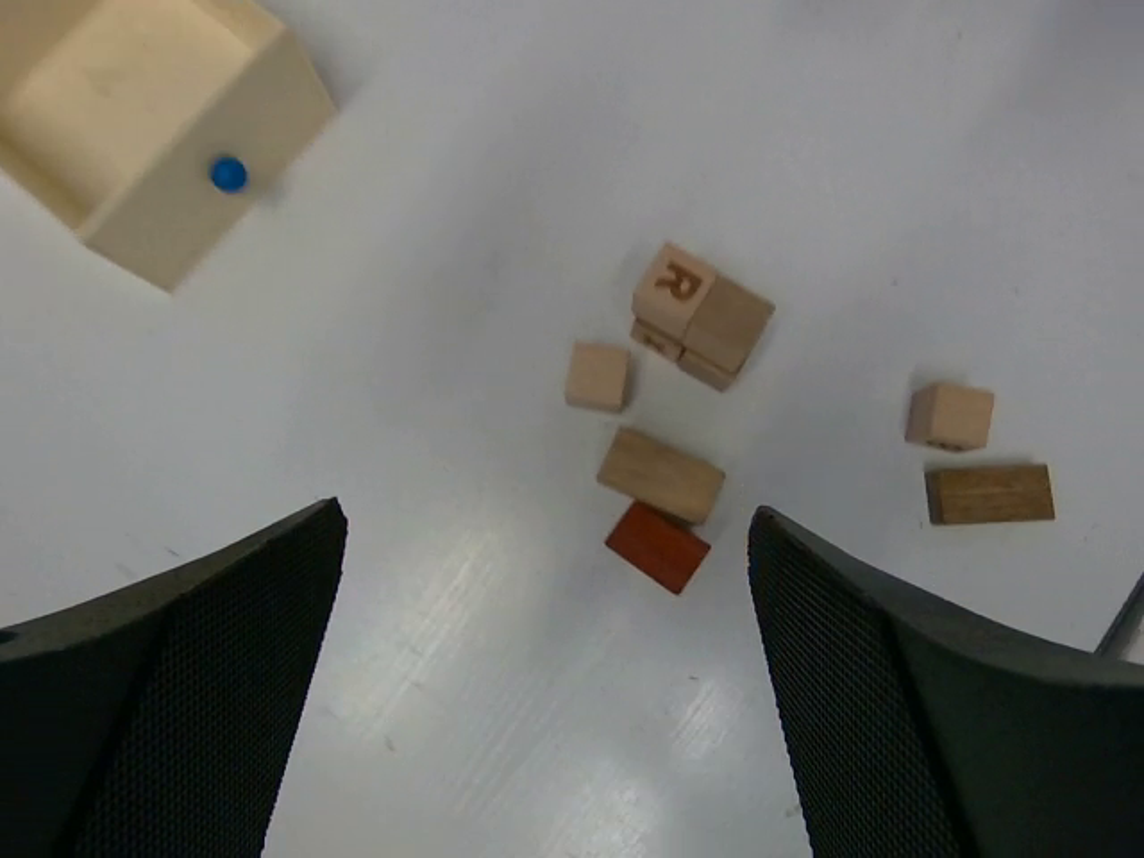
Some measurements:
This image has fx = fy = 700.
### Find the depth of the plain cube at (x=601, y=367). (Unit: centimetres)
36.4 cm.

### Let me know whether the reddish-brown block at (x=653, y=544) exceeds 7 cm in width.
Nope.

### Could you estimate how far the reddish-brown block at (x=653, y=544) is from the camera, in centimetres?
35.8 cm.

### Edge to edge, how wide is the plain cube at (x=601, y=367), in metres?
0.030 m.

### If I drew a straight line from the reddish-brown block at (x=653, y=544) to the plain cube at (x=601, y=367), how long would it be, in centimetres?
9.5 cm.

